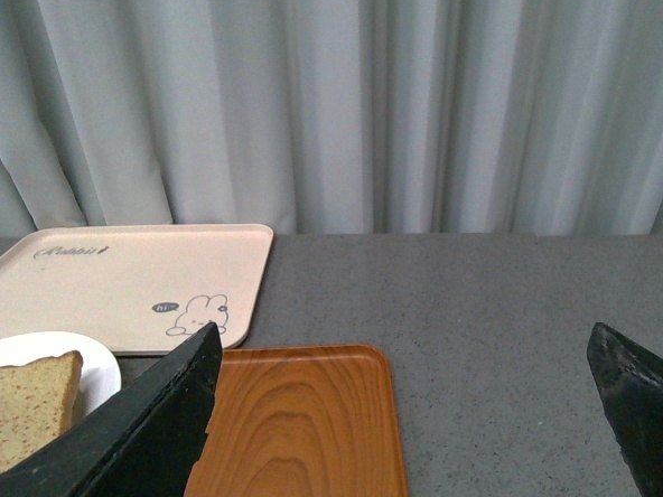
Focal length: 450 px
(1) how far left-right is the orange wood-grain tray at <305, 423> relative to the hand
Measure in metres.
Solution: Probably 0.057 metres to the left.
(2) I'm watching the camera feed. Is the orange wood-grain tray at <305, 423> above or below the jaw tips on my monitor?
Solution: The orange wood-grain tray at <305, 423> appears below the jaw tips in the picture.
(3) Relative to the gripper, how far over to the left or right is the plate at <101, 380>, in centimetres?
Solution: Looks like 25.5 centimetres to the left.
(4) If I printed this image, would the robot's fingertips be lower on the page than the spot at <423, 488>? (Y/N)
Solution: N.
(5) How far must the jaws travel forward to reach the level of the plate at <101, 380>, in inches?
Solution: Still 8.6 inches.
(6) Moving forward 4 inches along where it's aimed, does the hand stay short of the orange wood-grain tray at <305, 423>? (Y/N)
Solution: Y
